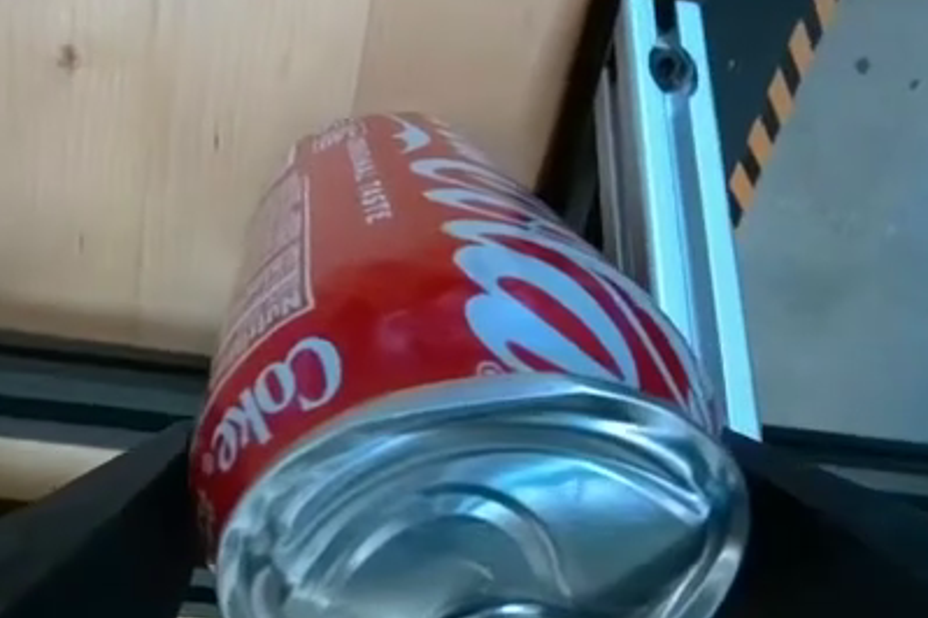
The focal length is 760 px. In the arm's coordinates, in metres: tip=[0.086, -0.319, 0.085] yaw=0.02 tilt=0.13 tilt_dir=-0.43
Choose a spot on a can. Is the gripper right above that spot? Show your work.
Can: at (470, 491)
Spot straight below the gripper: (430, 452)
Gap right in the picture ≈ -0.002 m
Gap up in the picture ≈ 0.014 m, ignoring height (the point only appears below the landing spot because of the viewpoint)
Picture right, in the arm's axes = (cos(yaw), sin(yaw)) = (cos(0.02), sin(0.02)) = (1.000, 0.020)
Picture up, in the arm's axes = (-sin(yaw), cos(yaw)) = (-0.020, 1.000)
Move = gap right × picture right + gap up × picture up = -0.002 × (1.000, 0.020) + 0.014 × (-0.020, 1.000) = (-0.002, 0.014) m
New position = tip + move = (0.086, -0.319) + (-0.002, 0.014) = (0.084, -0.305) m
Length of the move = √((-0.002)² + 0.014²) = 0.014 m
Lined up (within 0.02 m)? 0.014 < 0.02, so yes
